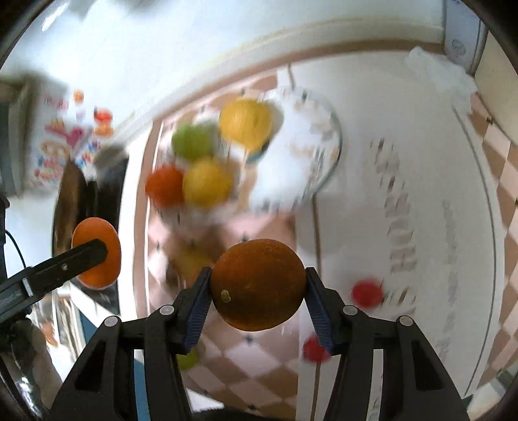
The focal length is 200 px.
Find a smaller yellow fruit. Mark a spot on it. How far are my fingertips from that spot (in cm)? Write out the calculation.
Where the fingertips would meet: pixel (259, 275), depth ≈ 12.9 cm
Smaller yellow fruit: pixel (207, 185), depth ≈ 20.6 cm
Ahead = object depth - fingertip depth = 20.6 - 12.9 = 7.7 cm
Right of the fingertips ≈ -5.4 cm
Down from the fingertips ≈ -7.4 cm
Straight-line distance = √(ahead² + right² + down²) = √(7.7² + (-5.4)² + (-7.4)²) = 12.0 cm
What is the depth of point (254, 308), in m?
0.083
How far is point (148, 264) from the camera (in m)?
0.306
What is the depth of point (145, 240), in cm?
31.8
